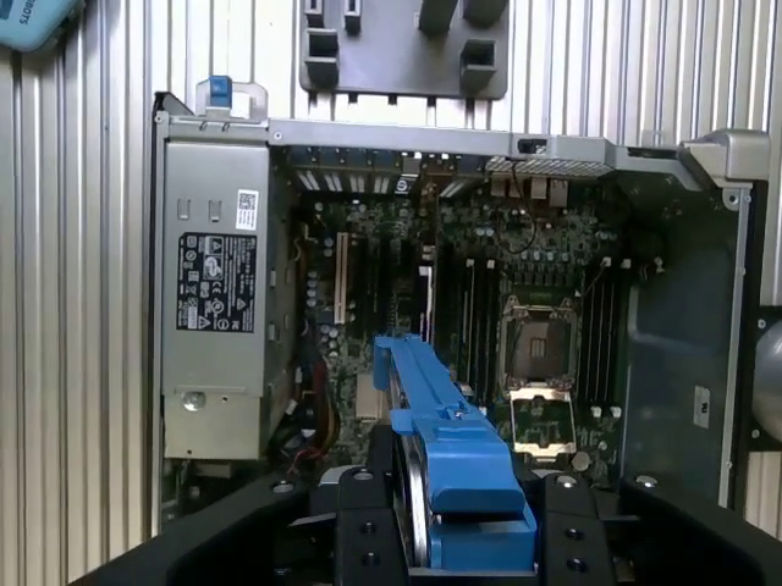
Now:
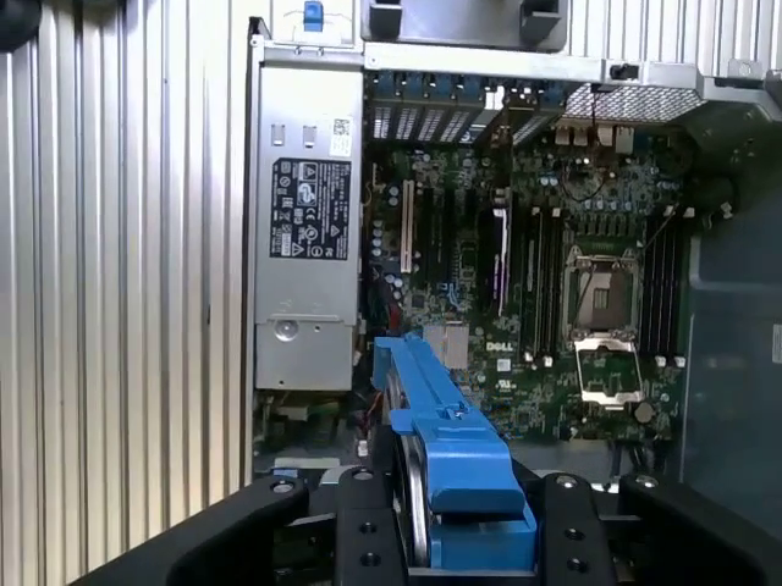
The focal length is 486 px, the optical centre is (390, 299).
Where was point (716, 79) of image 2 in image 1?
[629, 149]
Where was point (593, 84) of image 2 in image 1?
[503, 156]
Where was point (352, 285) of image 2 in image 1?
[259, 356]
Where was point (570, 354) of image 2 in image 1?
[506, 403]
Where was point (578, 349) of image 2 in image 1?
[514, 399]
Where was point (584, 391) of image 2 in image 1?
[517, 442]
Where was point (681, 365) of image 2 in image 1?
[617, 416]
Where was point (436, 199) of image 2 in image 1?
[372, 249]
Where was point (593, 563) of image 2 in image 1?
on the gripper
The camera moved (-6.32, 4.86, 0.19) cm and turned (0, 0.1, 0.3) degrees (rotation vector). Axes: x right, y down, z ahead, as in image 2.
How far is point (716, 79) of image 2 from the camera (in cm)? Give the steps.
Match in image 1: (629, 149)
Lens distortion: small
With the camera's turn undone = (629, 149) rotated by (0, -0.1, -0.3) degrees = (627, 148)
Parallax in x = 627 - 716 = -89 px
Pixels from centre = 627 - 390 = 237 px
Depth = (focal length × move right - pixels from centre × move ahead) / parallax = (486 × (-6.32) - 237 × 0.19) / (-89) = (-3071.52 - 45.03) / (-89) = -3116.55 / (-89) = 35.0 cm
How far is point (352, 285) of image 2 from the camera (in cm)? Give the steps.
Match in image 1: (259, 356)
Lens distortion: small
With the camera's turn undone = (259, 356) rotated by (0, -0.1, -0.3) degrees = (258, 357)
Parallax in x = 258 - 352 = -94 px
Pixels from centre = 258 - 390 = -132 px
Depth = (focal length × move right - pixels from centre × move ahead) / parallax = (486 × (-6.32) - (-132) × 0.19) / (-94) = (-3071.52 - (-25.08)) / (-94) = -3046.44 / (-94) = 32.4 cm
